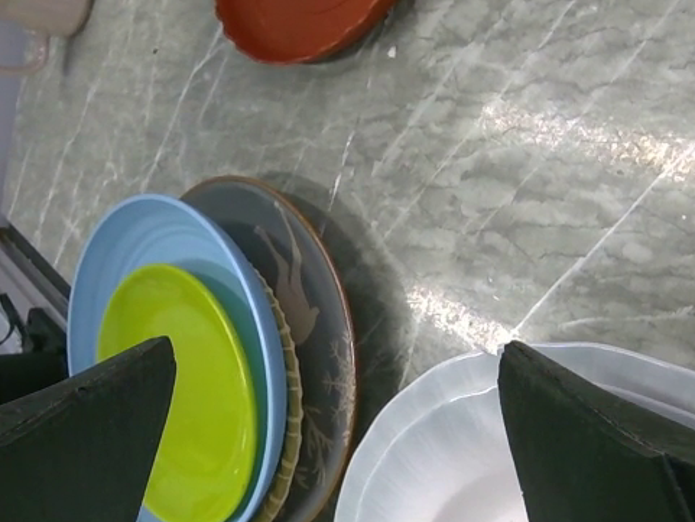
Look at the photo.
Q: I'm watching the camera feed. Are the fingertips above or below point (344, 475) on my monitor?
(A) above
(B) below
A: A
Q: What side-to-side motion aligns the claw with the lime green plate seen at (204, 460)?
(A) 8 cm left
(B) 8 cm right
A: A
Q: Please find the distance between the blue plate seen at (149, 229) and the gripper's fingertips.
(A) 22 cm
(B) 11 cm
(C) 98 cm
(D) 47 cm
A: A
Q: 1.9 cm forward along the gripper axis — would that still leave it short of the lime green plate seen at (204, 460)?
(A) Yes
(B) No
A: A
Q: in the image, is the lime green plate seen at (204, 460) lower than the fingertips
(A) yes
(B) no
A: A
